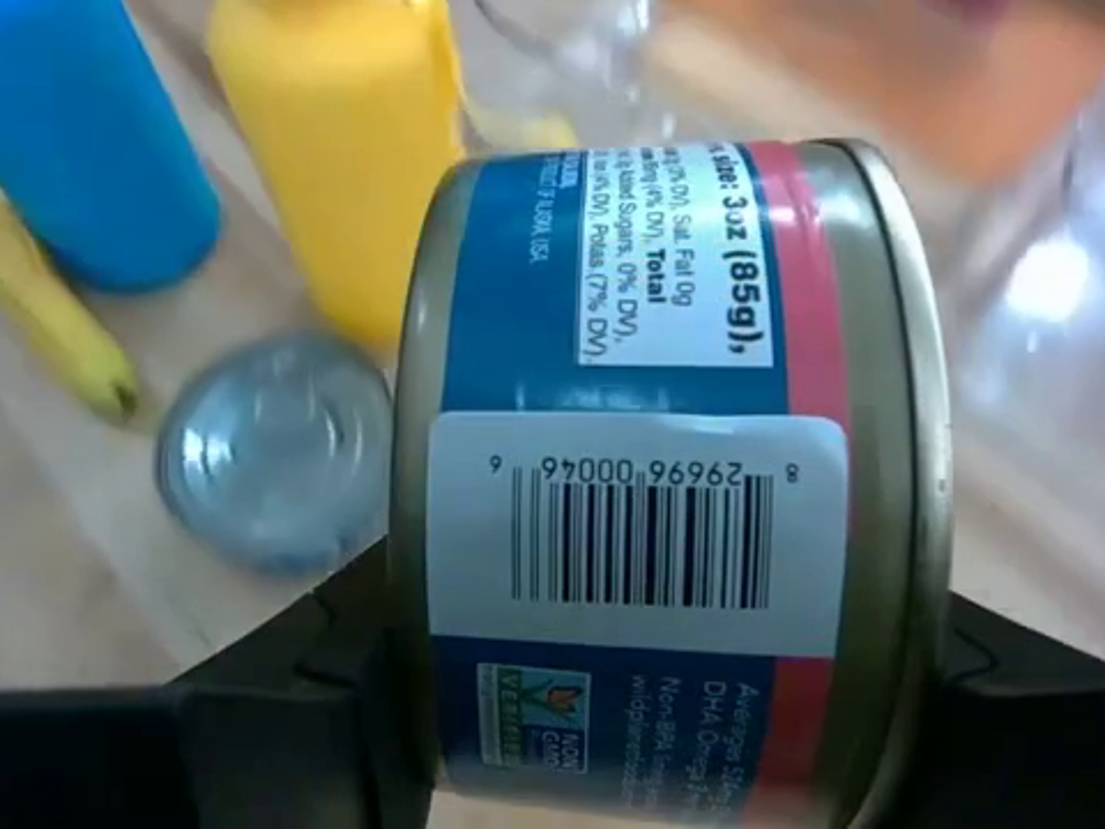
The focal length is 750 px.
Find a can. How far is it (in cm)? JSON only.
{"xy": [673, 484], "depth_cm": 5.8}
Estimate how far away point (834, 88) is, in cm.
39.3
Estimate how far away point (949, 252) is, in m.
0.34
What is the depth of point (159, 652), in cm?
25.5
